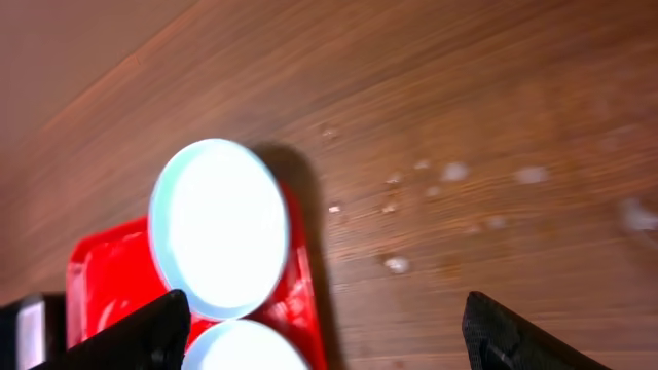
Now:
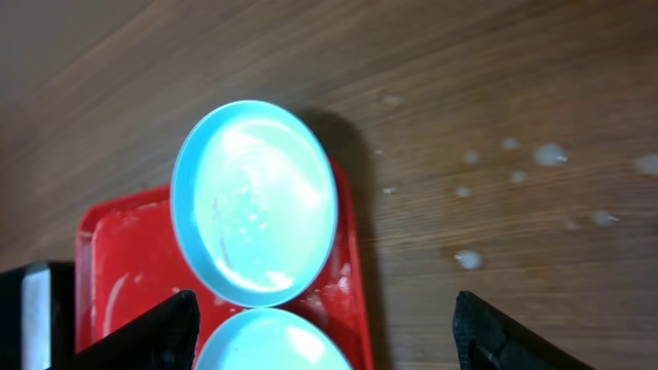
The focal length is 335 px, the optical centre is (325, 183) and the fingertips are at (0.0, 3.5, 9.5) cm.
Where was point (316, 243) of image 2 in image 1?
[273, 259]
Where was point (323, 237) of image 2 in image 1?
[278, 254]
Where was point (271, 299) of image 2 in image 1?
[239, 311]
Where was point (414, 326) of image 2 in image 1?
[358, 325]
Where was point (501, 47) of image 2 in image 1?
[412, 84]
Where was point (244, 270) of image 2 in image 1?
[214, 289]
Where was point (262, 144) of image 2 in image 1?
[224, 176]
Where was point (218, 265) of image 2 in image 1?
[192, 286]
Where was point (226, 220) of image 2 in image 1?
[197, 245]
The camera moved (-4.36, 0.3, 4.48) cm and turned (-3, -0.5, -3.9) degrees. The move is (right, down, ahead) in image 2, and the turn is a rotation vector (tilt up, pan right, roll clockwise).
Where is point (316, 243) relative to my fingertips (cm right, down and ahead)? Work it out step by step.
Match in image 1: (273, 259)
Lens distortion: small
Without the rotation = (273, 259) rotated by (3, 0.5, 3.9) degrees = (272, 237)
Parallax in x = 272 - 316 = -44 px
Pixels from centre = 272 - 325 = -53 px
Depth = (focal length × move right - pixels from centre × move ahead) / parallax = (335 × (-4.36) - (-53) × 4.48) / (-44) = (-1460.6 - (-237.44)) / (-44) = -1223.16 / (-44) = 27.8 cm
Right of the camera = (x - centre x) × depth / focal length = (316 - 325) × 27.8 / 335 = -0.7 cm
Down from the camera = (y - centre y) × depth / focal length = (243 - 183) × 27.8 / 335 = 5.0 cm
From the fingertips = (right, down, depth) - fingertips = (-0.7, 5.0, 27.8) - (0.0, 3.5, 9.5) = (-0.7, 1.5, 18.3) cm
Between the fingers? no
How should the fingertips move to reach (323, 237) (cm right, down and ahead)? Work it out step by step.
Match in image 1: (278, 254)
Lens distortion: small
Without the rotation = (278, 254) rotated by (3, 0.5, 3.9) degrees = (277, 233)
Parallax in x = 277 - 323 = -46 px
Pixels from centre = 277 - 325 = -48 px
Depth = (focal length × move right - pixels from centre × move ahead) / parallax = (335 × (-4.36) - (-48) × 4.48) / (-46) = (-1460.6 - (-215.04)) / (-46) = -1245.56 / (-46) = 27.1 cm
Right of the camera = (x - centre x) × depth / focal length = (323 - 325) × 27.1 / 335 = -0.2 cm
Down from the camera = (y - centre y) × depth / focal length = (237 - 183) × 27.1 / 335 = 4.4 cm
From the fingertips = (right, down, depth) - fingertips = (-0.2, 4.4, 27.1) - (0.0, 3.5, 9.5) = (-0.2, 0.9, 17.6) cm
Between the fingers? no
